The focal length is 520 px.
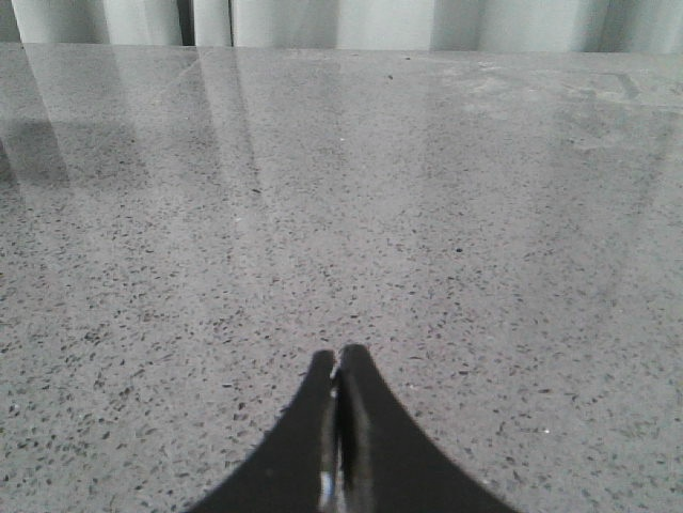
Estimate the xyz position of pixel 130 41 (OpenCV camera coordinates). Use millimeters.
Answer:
(-247, -242, 633)

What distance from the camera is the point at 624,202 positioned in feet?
0.995

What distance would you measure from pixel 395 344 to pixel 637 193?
19.9 cm

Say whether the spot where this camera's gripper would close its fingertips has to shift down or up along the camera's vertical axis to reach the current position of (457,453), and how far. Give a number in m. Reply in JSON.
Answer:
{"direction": "down", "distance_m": 0.034}

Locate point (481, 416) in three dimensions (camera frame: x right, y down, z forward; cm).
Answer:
(4.8, 5.8, 17.8)

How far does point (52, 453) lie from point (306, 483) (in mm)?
136

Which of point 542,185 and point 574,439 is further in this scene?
point 542,185

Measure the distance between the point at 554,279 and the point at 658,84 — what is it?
363mm

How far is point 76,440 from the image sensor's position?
0.557 feet

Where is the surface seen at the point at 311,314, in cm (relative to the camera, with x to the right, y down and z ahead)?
(-1.1, 3.0, 22.1)

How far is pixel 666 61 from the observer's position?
1.858 ft

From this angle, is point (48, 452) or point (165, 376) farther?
point (165, 376)

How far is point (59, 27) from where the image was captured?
638 millimetres

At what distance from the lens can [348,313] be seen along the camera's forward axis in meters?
0.221

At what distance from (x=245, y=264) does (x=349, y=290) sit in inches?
2.09

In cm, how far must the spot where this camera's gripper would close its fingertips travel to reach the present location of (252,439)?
6.9

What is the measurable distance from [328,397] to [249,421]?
0.096m

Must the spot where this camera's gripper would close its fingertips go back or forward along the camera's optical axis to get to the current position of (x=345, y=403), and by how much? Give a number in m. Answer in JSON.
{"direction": "back", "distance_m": 0.026}

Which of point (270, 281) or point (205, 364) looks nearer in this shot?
point (205, 364)

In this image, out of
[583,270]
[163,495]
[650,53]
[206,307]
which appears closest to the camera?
[163,495]

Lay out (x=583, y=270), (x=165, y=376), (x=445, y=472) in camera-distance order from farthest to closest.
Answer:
(x=583, y=270) > (x=165, y=376) > (x=445, y=472)

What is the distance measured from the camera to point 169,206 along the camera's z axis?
299mm

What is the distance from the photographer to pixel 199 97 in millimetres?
467

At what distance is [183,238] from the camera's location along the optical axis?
0.271 m

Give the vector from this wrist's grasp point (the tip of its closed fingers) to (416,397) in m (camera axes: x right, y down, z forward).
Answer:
(0.025, 0.022, 0.068)

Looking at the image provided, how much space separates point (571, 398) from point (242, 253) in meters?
0.157

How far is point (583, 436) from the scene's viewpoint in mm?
171
